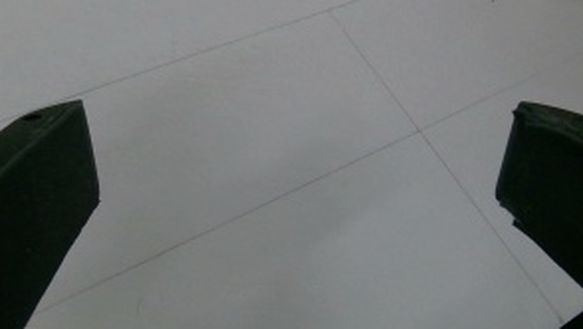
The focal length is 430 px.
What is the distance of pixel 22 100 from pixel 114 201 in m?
0.073

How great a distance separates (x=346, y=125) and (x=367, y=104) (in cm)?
2.0

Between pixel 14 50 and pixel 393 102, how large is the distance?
0.664 ft

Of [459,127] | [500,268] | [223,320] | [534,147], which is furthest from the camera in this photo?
[459,127]

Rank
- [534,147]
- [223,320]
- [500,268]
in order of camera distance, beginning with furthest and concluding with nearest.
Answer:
[500,268] → [223,320] → [534,147]

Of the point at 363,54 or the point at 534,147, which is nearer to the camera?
the point at 534,147

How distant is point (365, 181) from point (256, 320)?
0.273 feet

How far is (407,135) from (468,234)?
0.057 m

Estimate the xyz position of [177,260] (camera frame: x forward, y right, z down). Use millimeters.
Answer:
(182, -49, 41)

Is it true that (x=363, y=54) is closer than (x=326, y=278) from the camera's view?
No

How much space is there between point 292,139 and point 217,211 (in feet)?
0.173

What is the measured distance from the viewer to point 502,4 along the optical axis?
282mm

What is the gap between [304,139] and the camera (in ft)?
0.714

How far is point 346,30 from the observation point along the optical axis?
10.02 inches

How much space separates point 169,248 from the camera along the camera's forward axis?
184mm

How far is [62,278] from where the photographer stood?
17.2cm

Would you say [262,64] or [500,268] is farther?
[262,64]

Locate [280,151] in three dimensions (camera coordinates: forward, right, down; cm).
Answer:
(21.3, -0.6, -0.6)

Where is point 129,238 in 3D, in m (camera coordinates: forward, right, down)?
(0.183, -0.070, 0.032)

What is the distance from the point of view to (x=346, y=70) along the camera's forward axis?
0.791 feet

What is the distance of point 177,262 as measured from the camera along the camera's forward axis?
0.182m

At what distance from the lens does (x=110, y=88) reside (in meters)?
0.215

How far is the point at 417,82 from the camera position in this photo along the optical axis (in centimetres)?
24.4
